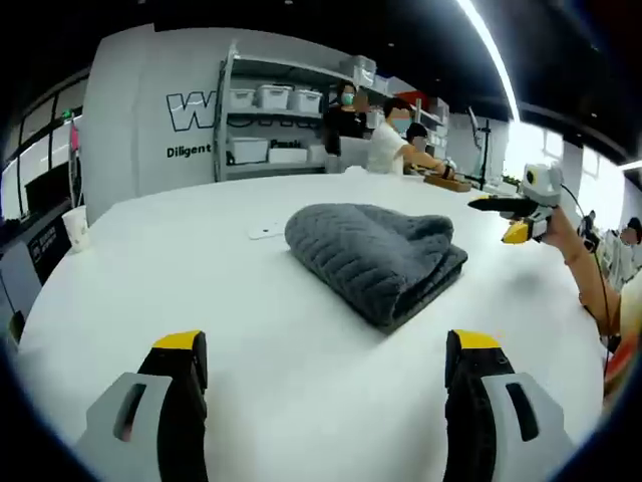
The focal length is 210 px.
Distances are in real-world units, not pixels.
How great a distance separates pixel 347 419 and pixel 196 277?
0.973 feet

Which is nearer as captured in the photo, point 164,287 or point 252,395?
point 252,395

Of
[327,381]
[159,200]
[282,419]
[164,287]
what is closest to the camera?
[282,419]

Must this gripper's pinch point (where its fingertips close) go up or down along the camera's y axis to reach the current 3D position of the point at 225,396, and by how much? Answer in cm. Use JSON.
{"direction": "down", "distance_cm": 8.5}

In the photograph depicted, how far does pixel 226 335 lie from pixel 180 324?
58 mm

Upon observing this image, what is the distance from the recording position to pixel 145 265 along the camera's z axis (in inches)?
10.17

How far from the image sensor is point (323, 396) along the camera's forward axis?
16.5 centimetres

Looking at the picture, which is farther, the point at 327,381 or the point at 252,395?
the point at 327,381

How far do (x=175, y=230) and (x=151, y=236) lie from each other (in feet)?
0.28

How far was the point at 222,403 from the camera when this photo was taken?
0.410 feet

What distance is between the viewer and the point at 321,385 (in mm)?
178

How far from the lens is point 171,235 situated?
408 mm

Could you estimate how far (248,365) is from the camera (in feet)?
0.60

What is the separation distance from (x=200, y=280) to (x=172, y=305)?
85 mm

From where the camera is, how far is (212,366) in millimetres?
161

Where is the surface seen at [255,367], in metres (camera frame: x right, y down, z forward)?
(-0.072, 0.129, 0.183)

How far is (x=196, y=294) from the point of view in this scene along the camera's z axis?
25.9 cm

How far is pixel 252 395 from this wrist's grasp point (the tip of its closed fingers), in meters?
0.11

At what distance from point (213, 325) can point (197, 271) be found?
139 millimetres

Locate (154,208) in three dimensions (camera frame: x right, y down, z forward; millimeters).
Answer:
(-580, -111, 548)

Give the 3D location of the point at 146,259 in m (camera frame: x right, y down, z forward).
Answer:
(-0.314, 0.033, 0.276)

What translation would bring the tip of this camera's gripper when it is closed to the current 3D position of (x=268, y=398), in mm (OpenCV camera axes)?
(-49, 92, 25)

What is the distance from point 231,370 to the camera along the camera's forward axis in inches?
6.55

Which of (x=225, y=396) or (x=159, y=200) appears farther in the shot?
(x=159, y=200)

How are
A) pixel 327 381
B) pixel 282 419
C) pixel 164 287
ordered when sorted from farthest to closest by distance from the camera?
pixel 164 287 > pixel 327 381 > pixel 282 419

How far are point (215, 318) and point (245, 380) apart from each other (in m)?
0.10
